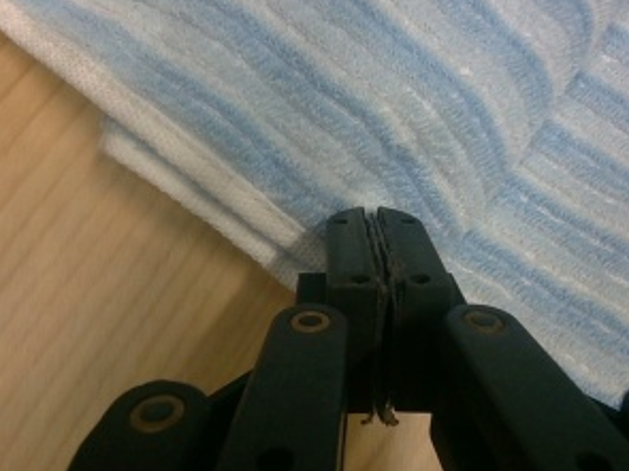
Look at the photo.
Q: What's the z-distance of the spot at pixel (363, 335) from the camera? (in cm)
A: approximately 8 cm
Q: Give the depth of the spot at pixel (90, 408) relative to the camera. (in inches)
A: approximately 4 in
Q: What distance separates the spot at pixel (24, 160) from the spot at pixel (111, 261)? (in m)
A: approximately 0.04 m
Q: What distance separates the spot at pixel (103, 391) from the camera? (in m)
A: approximately 0.11 m
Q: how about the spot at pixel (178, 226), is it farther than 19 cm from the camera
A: nope
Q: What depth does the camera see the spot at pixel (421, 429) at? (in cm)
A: approximately 11 cm
